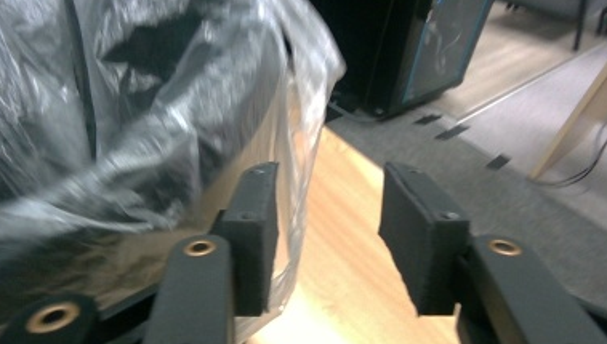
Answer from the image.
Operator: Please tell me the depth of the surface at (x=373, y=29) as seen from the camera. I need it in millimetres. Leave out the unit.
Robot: 1405
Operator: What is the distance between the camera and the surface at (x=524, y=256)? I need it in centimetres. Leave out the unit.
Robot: 6.4
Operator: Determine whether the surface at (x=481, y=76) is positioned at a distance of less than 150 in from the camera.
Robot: yes
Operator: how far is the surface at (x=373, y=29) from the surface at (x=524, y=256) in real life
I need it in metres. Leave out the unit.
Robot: 1.487
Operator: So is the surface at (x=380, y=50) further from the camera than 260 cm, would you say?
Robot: no
